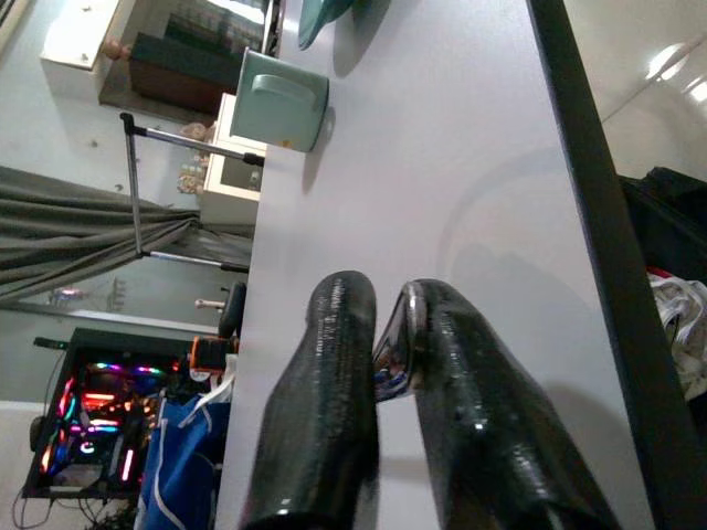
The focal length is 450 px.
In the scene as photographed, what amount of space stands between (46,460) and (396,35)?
1.35m

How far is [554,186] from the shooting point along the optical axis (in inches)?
4.56

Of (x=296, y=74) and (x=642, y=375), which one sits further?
(x=296, y=74)

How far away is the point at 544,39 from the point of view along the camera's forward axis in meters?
0.14

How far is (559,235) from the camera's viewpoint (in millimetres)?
111

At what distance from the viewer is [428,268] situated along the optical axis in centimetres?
16.7

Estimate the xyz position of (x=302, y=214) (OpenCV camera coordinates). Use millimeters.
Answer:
(-47, -43, 419)

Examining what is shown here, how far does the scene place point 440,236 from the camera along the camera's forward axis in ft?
0.54

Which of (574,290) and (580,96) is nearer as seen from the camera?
(574,290)

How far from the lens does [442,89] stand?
18.5 cm

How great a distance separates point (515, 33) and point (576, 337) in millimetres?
103

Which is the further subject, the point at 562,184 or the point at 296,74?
the point at 296,74

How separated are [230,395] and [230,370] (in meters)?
0.05

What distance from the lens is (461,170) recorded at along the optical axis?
0.524 feet

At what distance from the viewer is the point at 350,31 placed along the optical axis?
36.1cm

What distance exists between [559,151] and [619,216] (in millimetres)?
22

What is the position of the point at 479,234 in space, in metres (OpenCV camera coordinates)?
(0.040, -0.008, 0.141)

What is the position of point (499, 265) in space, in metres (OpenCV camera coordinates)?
(0.042, 0.001, 0.129)

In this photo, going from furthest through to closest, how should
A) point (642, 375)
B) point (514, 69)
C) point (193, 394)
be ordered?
point (193, 394) → point (514, 69) → point (642, 375)

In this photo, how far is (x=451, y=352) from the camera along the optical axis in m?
0.07

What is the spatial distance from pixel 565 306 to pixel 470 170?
6.6 cm

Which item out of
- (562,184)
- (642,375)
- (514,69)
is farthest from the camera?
(514,69)

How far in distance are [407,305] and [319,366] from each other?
31 mm
